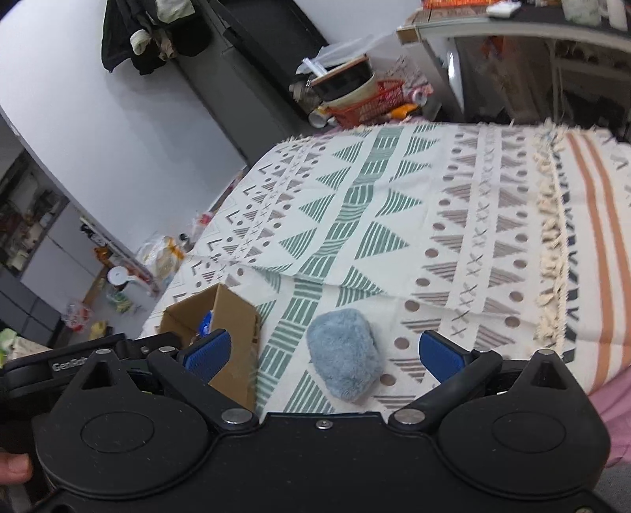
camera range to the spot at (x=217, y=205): 65.1 in
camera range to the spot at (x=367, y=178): 20.9 in
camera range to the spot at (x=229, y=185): 68.1 in
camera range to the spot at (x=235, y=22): 24.3 in
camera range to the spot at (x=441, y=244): 14.8 in
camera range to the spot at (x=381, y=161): 21.4 in
